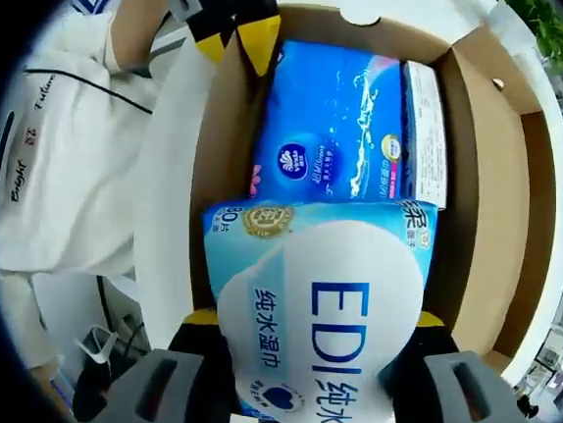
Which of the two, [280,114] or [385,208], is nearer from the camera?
[385,208]

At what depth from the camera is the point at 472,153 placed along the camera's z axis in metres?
0.082

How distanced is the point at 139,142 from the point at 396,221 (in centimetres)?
27.8

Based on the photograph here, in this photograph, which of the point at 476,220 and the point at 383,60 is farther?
the point at 383,60

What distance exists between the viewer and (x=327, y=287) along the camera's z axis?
5.9 cm

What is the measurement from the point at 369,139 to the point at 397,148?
21mm

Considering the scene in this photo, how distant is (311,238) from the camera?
0.063m

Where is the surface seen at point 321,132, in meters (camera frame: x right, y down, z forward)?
(0.023, -0.047, 0.115)

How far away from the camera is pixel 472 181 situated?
84mm

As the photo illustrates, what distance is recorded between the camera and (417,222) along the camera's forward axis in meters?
0.062

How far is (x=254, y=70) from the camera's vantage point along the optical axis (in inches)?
5.03

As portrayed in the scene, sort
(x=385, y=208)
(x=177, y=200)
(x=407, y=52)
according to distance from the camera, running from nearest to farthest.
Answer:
(x=385, y=208)
(x=407, y=52)
(x=177, y=200)

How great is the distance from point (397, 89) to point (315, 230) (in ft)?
0.428

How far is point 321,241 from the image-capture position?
6.2cm

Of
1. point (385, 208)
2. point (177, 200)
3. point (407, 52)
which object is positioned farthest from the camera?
point (177, 200)

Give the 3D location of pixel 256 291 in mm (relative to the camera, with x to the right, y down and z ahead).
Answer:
(-9, 27, 67)

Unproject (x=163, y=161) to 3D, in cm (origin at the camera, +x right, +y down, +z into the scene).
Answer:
(-12.6, -5.2, 18.8)

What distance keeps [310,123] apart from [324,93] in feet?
0.080

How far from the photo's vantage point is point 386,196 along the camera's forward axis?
0.374ft

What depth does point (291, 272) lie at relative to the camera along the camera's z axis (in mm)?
63

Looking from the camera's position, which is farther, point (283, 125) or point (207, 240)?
point (283, 125)

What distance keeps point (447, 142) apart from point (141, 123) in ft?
1.056

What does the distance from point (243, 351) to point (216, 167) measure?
0.093 meters
